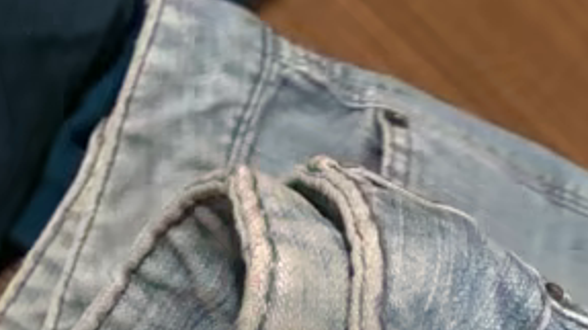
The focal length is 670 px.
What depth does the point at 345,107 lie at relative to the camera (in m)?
0.229

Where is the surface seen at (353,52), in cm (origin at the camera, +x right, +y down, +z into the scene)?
(2.2, -4.0, 24.6)

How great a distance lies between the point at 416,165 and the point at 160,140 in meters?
0.093

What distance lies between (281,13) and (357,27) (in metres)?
0.030

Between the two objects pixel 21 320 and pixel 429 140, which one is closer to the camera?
pixel 21 320

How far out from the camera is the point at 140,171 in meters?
0.187

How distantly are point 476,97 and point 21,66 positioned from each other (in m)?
0.169

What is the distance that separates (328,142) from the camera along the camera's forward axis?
0.222 metres

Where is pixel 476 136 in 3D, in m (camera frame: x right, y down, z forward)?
(0.069, -0.011, 0.248)

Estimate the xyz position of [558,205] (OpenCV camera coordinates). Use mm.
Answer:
(105, 16, 259)

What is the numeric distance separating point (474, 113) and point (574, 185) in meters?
0.051

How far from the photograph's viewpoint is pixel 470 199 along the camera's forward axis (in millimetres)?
242

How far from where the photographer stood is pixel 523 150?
0.255 m

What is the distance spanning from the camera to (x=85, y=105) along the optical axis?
0.589 feet

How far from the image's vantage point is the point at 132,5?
7.24 inches

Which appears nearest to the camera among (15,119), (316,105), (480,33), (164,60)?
(15,119)

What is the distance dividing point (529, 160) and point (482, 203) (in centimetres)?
2.9

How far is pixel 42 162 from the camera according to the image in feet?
0.571

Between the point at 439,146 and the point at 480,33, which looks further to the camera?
the point at 480,33

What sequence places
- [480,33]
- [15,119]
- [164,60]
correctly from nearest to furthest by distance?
[15,119] < [164,60] < [480,33]

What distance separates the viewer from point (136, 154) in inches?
7.34

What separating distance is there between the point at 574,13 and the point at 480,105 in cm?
7.4

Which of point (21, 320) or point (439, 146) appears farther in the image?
point (439, 146)
